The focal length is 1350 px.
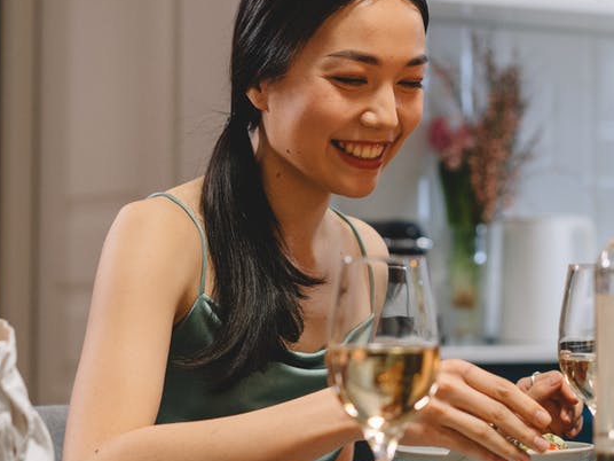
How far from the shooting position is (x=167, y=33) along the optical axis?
370 centimetres

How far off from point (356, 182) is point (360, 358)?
2.79 ft

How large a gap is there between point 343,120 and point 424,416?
0.66 metres

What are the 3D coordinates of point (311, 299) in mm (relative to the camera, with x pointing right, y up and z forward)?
(6, -95, 1864)

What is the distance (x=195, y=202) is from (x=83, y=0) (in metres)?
2.48

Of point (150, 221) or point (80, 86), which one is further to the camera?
point (80, 86)

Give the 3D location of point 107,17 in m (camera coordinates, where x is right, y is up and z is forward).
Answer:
(-0.58, 0.62, 4.01)

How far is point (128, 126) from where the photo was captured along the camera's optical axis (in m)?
3.91

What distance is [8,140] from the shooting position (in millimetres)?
4365

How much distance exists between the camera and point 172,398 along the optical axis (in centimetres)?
175

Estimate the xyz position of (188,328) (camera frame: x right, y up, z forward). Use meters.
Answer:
(-0.15, -0.12, 1.72)

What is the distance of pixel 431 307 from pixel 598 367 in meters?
0.13

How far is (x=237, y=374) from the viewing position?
68.3 inches

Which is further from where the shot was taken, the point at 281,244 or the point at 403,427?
the point at 281,244

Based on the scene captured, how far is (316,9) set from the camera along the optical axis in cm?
173

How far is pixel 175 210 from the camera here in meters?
1.71

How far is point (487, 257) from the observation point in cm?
355

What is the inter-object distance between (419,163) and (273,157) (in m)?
1.76

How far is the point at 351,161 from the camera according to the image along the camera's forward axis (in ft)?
5.78

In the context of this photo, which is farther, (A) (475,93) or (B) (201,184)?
(A) (475,93)

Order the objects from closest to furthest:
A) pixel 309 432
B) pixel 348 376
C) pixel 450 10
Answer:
pixel 348 376 → pixel 309 432 → pixel 450 10

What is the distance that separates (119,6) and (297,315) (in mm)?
2354

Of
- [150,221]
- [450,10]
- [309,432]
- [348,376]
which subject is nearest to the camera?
[348,376]
